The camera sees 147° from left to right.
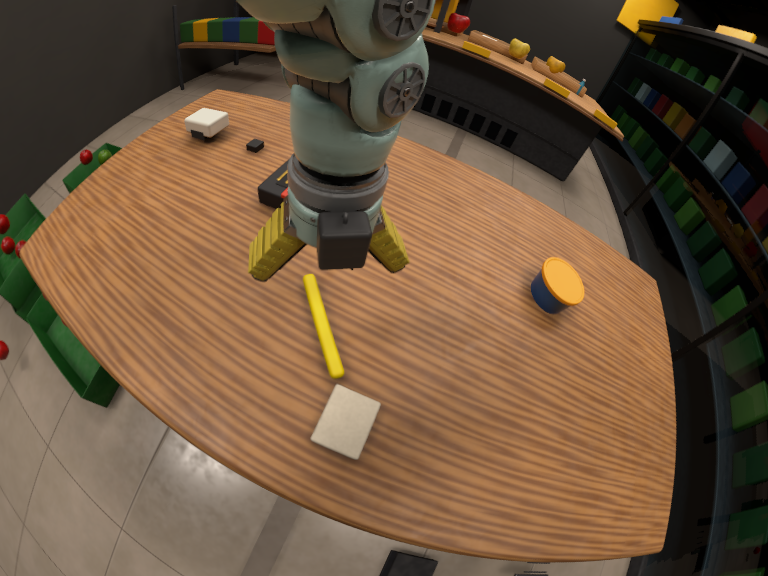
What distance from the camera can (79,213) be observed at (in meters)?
0.45

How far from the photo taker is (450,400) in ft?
1.42

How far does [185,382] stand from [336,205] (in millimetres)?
371

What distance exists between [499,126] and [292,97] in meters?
3.10

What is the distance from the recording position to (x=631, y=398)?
1.624 ft

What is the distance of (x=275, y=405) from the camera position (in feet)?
1.24

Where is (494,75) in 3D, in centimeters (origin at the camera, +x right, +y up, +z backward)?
(103.0, 198.1, -217.8)

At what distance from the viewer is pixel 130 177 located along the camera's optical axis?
0.54m

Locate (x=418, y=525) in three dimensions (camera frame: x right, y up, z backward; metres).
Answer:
(0.048, -0.328, -0.322)

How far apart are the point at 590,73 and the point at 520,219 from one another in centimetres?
590.8

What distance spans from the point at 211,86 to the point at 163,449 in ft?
11.83

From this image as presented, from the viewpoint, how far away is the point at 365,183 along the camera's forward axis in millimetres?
181

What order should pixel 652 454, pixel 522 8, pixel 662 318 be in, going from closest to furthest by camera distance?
pixel 652 454 → pixel 662 318 → pixel 522 8

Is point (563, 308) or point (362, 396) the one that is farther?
point (563, 308)

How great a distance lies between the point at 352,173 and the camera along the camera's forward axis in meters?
0.16

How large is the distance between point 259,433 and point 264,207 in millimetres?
424

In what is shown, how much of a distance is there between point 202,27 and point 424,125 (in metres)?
2.62

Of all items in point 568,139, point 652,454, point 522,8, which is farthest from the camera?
point 522,8

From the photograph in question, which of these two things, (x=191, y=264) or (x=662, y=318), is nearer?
(x=191, y=264)

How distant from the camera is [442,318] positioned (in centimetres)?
50.9

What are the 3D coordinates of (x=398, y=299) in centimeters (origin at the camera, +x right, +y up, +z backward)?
(2.5, -2.0, -51.1)

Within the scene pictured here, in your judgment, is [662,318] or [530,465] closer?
[530,465]

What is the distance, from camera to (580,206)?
256.2 cm
